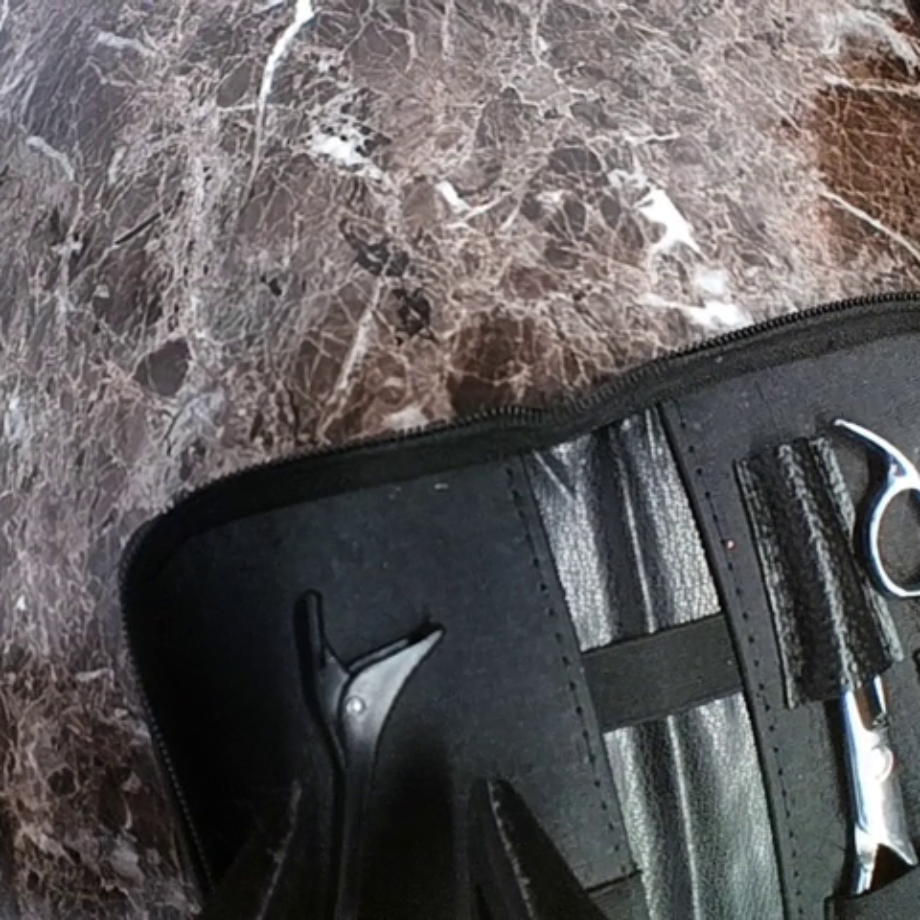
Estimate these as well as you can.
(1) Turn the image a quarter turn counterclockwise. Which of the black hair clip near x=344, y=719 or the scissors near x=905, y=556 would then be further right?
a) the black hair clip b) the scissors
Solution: a) the black hair clip
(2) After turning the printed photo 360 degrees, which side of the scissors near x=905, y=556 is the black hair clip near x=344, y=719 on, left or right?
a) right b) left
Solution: b) left
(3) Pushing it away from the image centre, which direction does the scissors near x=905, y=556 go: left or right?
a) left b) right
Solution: b) right
